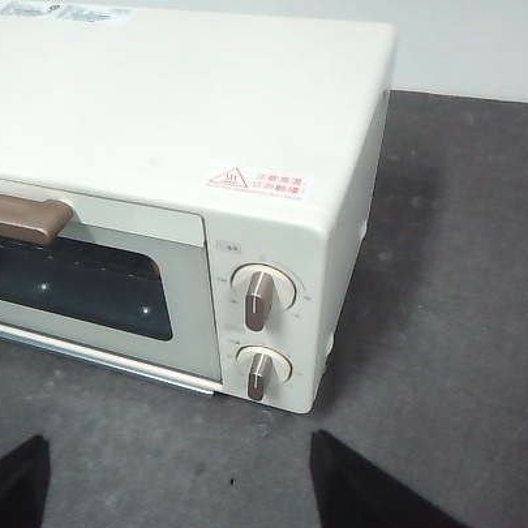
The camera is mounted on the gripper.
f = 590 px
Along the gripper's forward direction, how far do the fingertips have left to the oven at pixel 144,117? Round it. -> 0.26 m.
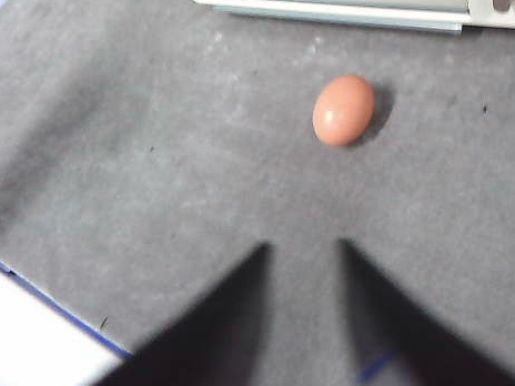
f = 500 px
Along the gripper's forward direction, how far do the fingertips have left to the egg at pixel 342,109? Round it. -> 0.24 m.
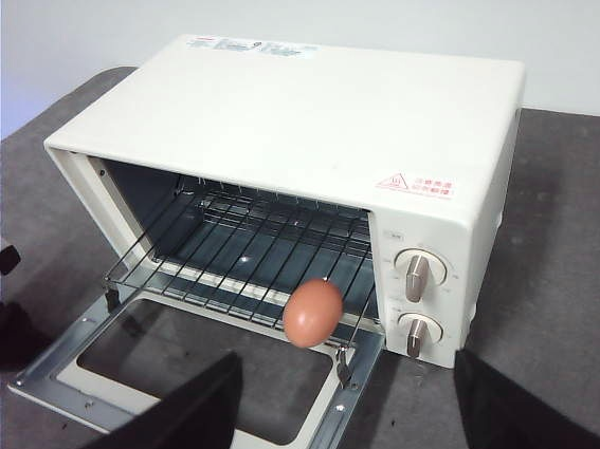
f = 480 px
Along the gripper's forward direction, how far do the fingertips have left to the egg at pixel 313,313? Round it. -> 0.22 m.
